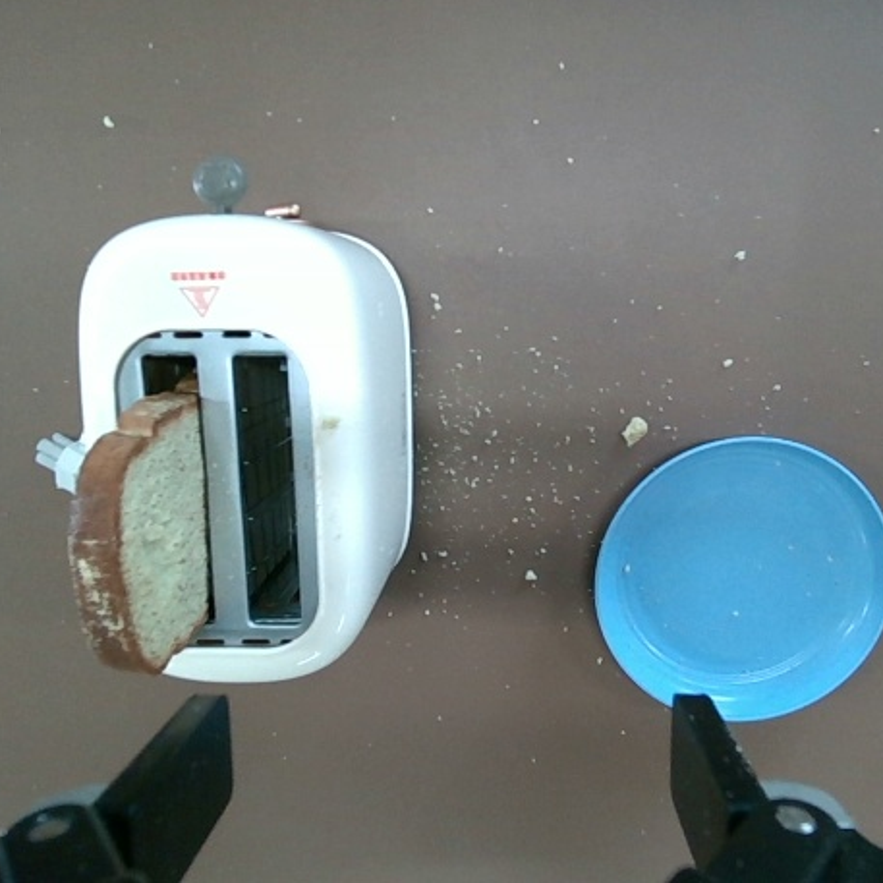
The blue plate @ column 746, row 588 lies to the gripper's right.
In the end effector frame, the vertical misalignment between the approach axis and the toaster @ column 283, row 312 is 3.9 inches up.
Along the gripper's pointing direction, the blue plate lies ahead of the fingertips by 13.6 inches.
